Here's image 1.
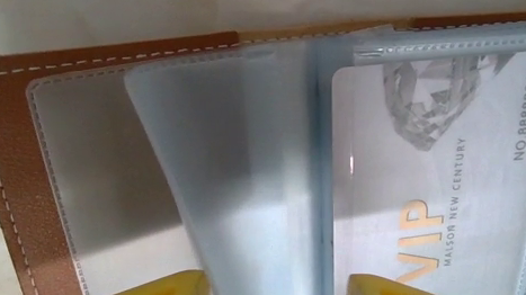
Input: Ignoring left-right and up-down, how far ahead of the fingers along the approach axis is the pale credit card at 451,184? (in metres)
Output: 0.027 meters
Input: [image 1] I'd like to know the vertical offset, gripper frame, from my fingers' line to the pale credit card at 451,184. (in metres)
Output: Up 0.010 meters
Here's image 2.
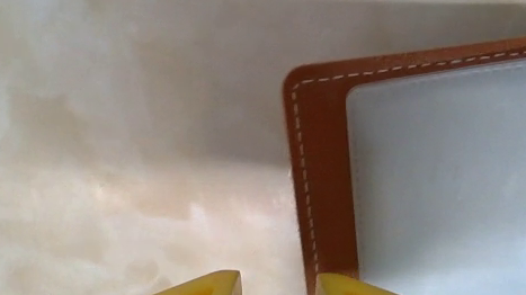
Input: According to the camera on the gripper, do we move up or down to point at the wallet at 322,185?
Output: Up
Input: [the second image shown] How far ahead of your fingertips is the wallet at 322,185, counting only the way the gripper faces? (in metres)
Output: 0.022 meters
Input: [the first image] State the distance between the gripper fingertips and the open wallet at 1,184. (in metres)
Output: 0.064 meters
